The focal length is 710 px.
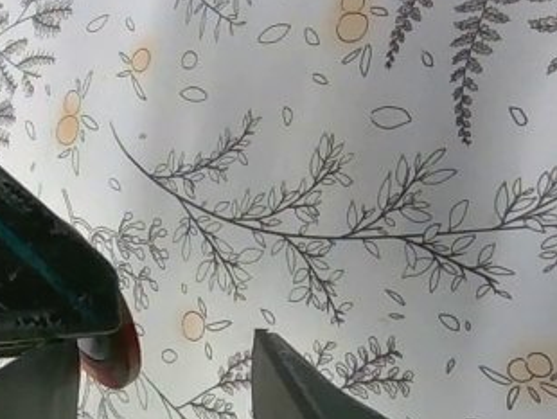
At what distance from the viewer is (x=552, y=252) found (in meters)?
0.15

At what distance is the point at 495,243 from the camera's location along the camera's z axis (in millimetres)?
159

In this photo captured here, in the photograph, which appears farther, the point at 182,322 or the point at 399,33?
the point at 182,322

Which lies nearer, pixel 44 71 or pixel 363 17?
pixel 363 17

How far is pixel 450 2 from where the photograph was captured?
17.2 centimetres

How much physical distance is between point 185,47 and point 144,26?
2.2 centimetres

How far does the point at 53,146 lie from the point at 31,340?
15.7 centimetres

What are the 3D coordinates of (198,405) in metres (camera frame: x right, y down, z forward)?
(-0.024, 0.058, 0.203)

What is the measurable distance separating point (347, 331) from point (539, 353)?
0.04 metres

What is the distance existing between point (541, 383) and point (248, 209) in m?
0.09

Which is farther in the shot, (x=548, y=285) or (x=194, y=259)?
(x=194, y=259)

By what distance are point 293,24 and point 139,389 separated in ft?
0.39

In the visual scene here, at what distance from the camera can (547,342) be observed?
15.1cm

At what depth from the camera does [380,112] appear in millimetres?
179

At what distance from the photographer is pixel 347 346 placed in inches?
6.97

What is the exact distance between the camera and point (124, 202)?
0.23 m

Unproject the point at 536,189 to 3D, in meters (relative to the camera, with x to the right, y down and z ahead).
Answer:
(0.053, -0.004, 0.156)

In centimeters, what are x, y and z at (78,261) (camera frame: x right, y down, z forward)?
(-3.5, 0.9, 11.8)

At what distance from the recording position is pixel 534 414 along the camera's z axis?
0.493 feet

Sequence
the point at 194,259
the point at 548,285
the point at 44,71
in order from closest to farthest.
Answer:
the point at 548,285 < the point at 194,259 < the point at 44,71

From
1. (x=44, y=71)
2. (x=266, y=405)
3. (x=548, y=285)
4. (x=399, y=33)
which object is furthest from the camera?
(x=44, y=71)

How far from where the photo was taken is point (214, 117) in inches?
8.31
